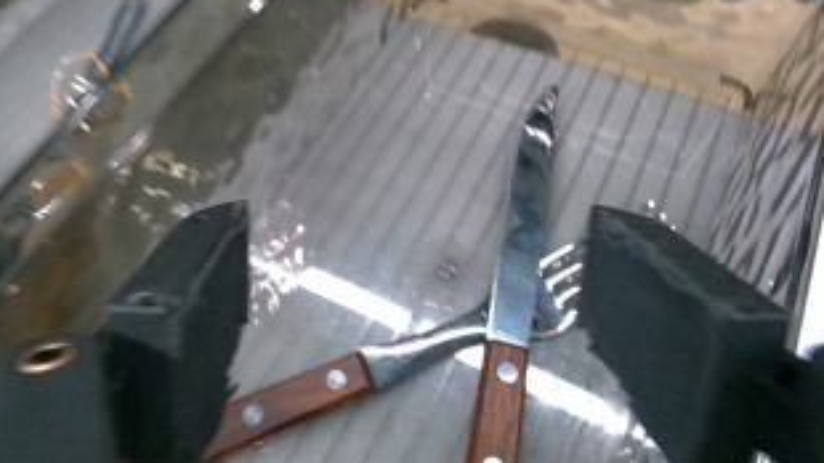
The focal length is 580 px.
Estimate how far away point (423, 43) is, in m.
0.258
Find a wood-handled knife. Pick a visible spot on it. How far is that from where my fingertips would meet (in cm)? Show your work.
Where the fingertips would meet: at (404, 233), depth ≈ 11.2 cm
Wood-handled knife: at (498, 419), depth ≈ 16.8 cm
Forward = object depth − fingertip depth = 16.8 − 11.2 = 5.6 cm
Right of the fingertips ≈ 3.2 cm
Down from the fingertips ≈ 5.7 cm
Straight-line distance = √(forward² + right² + down²) = √(5.6² + 3.2² + 5.7²) = 8.6 cm
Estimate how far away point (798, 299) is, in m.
0.102
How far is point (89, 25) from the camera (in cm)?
29.1
